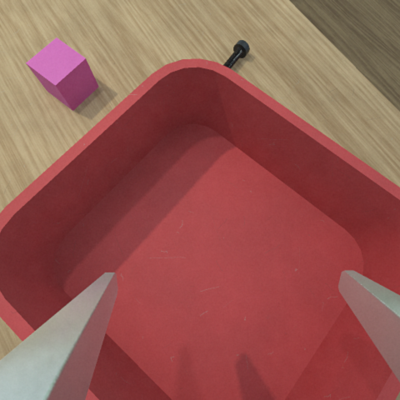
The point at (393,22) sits 57.2in from the camera.
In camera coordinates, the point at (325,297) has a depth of 8.3in.
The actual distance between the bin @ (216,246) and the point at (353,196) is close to 4.2in.
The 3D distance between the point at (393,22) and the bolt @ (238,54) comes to 68.6in.
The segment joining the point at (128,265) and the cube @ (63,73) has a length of 6.6in.
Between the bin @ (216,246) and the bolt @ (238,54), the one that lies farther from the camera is the bolt.
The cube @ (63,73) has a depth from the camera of 8.6in.
